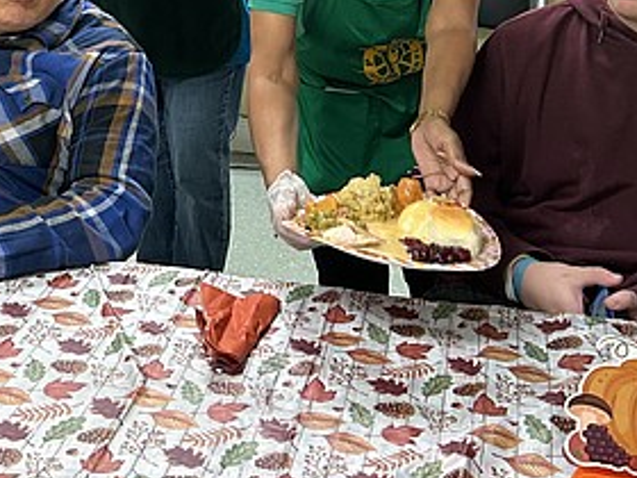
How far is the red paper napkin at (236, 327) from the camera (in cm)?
147.4
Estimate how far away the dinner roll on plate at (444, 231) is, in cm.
155.6
